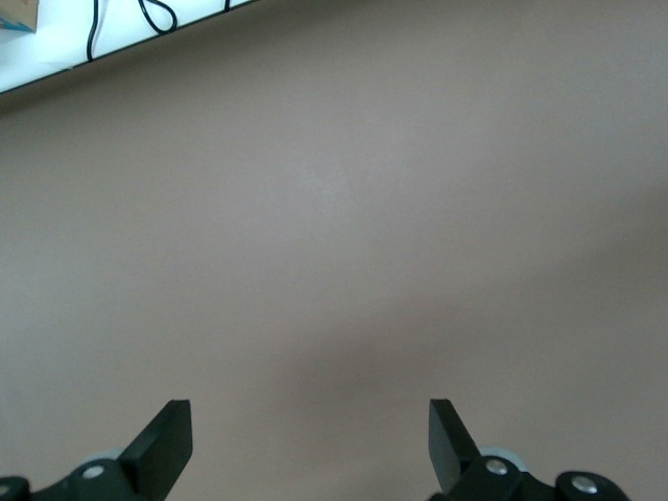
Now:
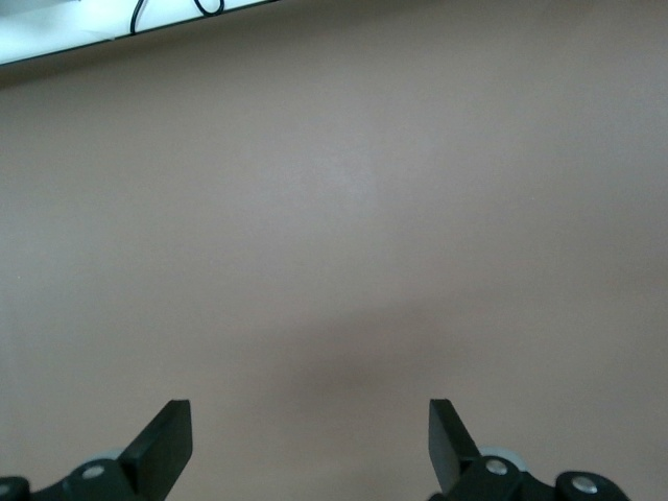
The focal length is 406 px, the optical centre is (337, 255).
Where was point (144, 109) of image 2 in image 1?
[109, 134]
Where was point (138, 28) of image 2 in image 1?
[95, 54]
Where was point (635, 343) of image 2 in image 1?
[633, 318]
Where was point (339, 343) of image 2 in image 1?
[329, 349]
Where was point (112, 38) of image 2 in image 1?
[70, 67]
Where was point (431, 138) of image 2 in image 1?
[399, 130]
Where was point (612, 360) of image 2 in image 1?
[611, 337]
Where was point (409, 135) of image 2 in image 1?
[377, 130]
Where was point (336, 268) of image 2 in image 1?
[318, 273]
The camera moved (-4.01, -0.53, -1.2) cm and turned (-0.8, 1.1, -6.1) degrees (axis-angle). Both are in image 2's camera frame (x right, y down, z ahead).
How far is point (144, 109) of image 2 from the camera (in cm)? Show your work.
In image 1: (109, 134)
Lens distortion: small
Without the rotation = (109, 134) rotated by (0.8, -1.1, 6.1) degrees = (112, 102)
Shift in x = 112 - 144 = -32 px
Pixels from centre = 112 - 337 = -225 px
Depth = (focal length · move right - pixels from centre · move ahead) / shift = (406 · (-4.01) - (-225) · (-1.2)) / (-32) = (-1628.06 - 270) / (-32) = -1898.06 / (-32) = 59.3 cm
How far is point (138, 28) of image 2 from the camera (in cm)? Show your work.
In image 1: (95, 54)
Lens distortion: small
Without the rotation = (95, 54) rotated by (0.8, -1.1, 6.1) degrees = (106, 19)
Shift in x = 106 - 138 = -32 px
Pixels from centre = 106 - 337 = -231 px
Depth = (focal length · move right - pixels from centre · move ahead) / shift = (406 · (-4.01) - (-231) · (-1.2)) / (-32) = (-1628.06 - 277.2) / (-32) = -1905.26 / (-32) = 59.5 cm
